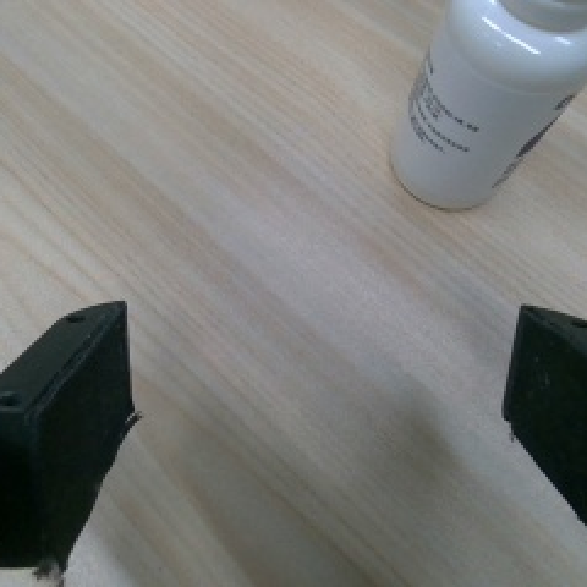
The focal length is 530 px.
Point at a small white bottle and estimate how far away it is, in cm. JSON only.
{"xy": [519, 50], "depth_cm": 9.3}
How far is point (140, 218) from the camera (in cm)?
13.5
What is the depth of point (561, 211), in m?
0.141
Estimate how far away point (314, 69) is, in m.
0.154
